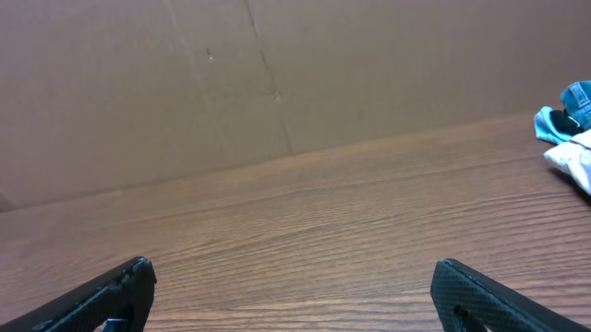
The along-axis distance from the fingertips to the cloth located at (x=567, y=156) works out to 251 mm.
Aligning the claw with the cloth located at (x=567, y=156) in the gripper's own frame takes 320 mm to the right and 64 mm down.
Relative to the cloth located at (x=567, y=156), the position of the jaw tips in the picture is lower.
